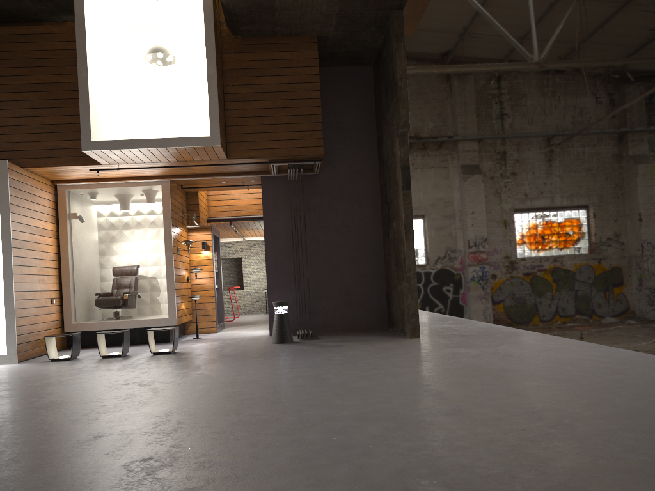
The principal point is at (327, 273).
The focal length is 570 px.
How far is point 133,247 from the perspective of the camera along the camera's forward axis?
39.5 feet

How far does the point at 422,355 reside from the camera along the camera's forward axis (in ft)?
22.7

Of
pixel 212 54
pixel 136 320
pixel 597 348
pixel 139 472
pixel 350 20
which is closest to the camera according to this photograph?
pixel 139 472

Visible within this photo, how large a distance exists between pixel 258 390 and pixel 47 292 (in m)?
6.21

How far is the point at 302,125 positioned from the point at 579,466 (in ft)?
25.1

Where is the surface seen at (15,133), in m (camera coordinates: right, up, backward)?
(-5.00, 2.25, -9.08)

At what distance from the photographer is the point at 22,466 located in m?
3.24

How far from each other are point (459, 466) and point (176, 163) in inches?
307

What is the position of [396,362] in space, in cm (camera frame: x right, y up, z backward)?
(78, -101, -640)

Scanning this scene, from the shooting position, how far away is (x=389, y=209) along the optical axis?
9.98 metres

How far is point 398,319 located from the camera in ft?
32.1

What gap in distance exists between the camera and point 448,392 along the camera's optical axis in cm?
462

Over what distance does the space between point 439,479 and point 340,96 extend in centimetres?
931

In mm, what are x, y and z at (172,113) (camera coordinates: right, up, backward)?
(-2744, 2838, -10024)

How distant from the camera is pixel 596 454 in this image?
2.87m

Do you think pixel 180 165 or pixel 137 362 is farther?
pixel 180 165

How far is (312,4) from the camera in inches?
330

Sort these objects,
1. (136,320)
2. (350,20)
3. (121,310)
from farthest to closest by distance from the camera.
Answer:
(121,310), (136,320), (350,20)

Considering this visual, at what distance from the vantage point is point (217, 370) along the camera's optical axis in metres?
6.61

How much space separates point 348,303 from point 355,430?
284 inches

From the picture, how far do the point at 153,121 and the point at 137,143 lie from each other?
1912 mm

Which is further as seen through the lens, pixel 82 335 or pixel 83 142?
pixel 82 335

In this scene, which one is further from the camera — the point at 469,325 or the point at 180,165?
the point at 469,325
